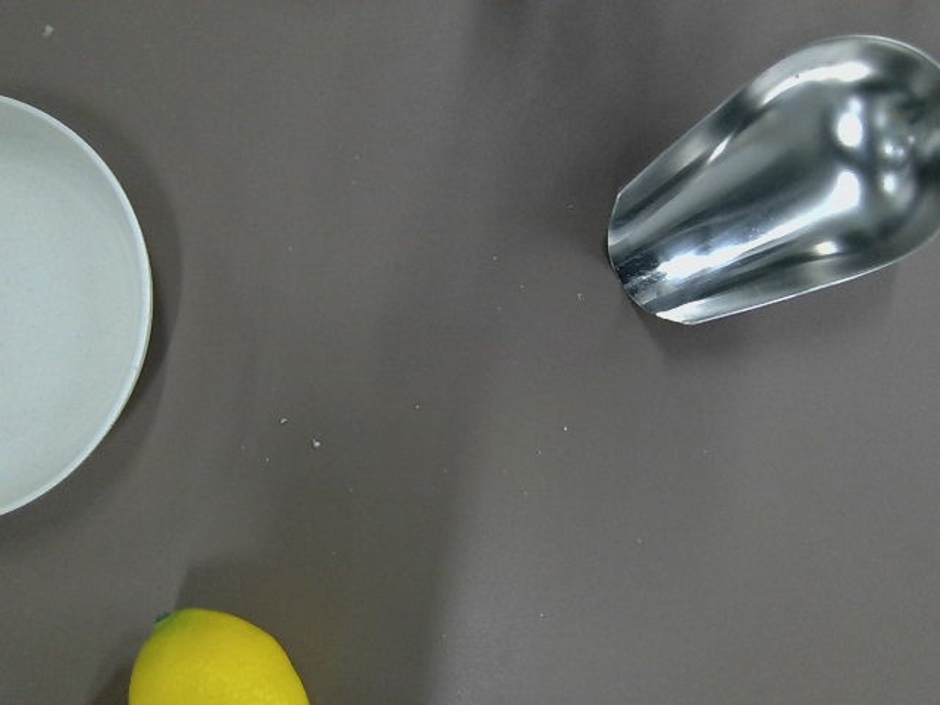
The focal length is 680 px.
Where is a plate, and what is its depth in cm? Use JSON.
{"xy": [77, 300], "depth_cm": 32.9}
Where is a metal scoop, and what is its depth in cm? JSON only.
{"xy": [801, 190], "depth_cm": 29.5}
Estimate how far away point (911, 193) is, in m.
0.28
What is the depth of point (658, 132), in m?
0.32
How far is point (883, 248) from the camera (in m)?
0.29
